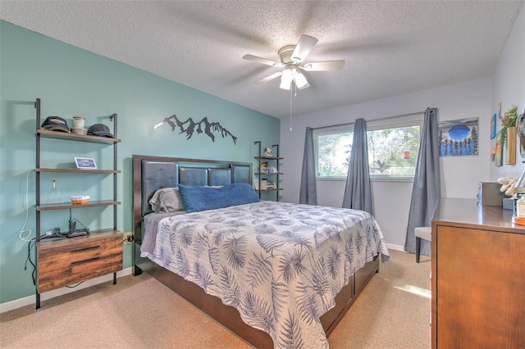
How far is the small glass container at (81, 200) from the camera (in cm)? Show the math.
Endpoints: (70, 200), (89, 199)
True span ≈ 18.6 cm
Span in the image = √((89 − 70)² + (200 − 199)²) = 19 px
Focal length ≈ 220 px
Distance = focal length × true span ÷ span in the image = 220 × 18.6 ÷ 19 = 215.4 cm
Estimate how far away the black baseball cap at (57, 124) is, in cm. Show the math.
Endpoints: (41, 125), (69, 128)
True span ≈ 26.0 cm
Span in the image = √((69 − 41)² + (128 − 125)²) = 28 px
Distance = focal length × true span ÷ span in the image = 220 × 26.0 ÷ 28 = 204.3 cm
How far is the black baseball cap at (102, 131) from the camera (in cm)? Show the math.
Endpoints: (87, 132), (114, 136)
True span ≈ 28.8 cm
Span in the image = √((114 − 87)² + (136 − 132)²) = 27 px
Distance = focal length × true span ÷ span in the image = 220 × 28.8 ÷ 27 = 234.7 cm
